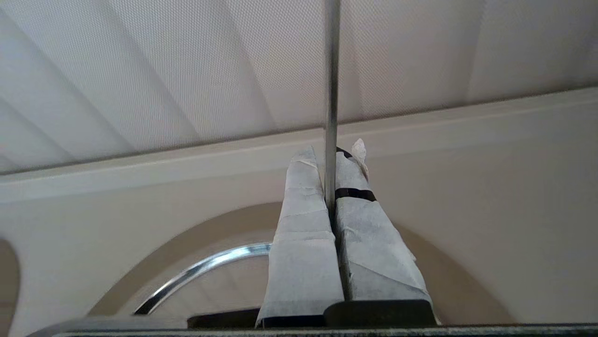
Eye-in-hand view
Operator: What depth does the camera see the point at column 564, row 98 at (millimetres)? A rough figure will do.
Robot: Around 228 mm.
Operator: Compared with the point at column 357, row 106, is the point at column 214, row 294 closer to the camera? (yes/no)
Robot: yes
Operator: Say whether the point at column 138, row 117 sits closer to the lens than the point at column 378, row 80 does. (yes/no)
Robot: no
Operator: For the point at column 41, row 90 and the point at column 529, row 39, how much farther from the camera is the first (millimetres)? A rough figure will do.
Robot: Approximately 46 mm.
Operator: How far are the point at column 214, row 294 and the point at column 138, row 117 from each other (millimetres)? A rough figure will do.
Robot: About 171 mm, straight-line.
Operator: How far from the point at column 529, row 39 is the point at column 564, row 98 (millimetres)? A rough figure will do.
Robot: Roughly 59 mm in a straight line.
